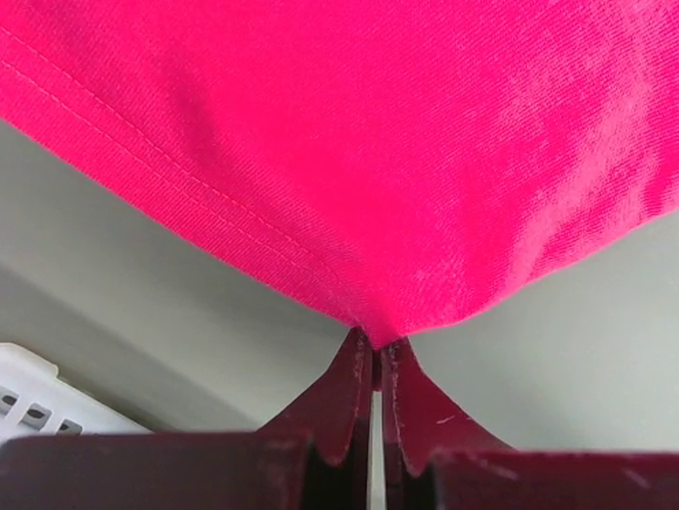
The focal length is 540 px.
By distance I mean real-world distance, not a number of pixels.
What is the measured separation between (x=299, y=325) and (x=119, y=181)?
0.197 ft

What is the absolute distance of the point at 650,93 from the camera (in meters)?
0.10

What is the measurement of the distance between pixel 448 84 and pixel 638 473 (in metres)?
0.09

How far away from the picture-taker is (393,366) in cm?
11.2

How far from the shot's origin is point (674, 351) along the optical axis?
0.14m

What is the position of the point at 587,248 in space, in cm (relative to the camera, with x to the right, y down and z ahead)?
(5.6, -0.1, 11.7)

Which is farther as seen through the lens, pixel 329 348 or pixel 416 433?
pixel 329 348

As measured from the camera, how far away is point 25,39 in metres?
0.11

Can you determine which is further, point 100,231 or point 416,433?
point 100,231

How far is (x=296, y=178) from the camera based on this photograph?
0.392ft

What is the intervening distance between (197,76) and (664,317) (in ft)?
0.41

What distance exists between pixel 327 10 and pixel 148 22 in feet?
0.11

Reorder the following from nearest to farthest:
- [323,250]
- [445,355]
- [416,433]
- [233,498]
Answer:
[233,498], [416,433], [323,250], [445,355]

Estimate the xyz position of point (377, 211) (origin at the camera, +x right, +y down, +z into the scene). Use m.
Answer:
(0.009, -0.010, 0.120)

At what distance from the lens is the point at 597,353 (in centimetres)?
14.2

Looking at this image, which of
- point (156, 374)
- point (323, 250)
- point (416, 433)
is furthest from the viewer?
point (156, 374)

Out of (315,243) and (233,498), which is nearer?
(233,498)

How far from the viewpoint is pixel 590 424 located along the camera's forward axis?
0.16 metres

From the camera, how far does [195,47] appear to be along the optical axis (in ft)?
0.35

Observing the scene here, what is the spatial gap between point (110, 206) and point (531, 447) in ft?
0.42

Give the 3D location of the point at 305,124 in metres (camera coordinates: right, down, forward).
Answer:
(-0.007, -0.027, 0.112)

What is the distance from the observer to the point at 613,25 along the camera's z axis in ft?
0.30
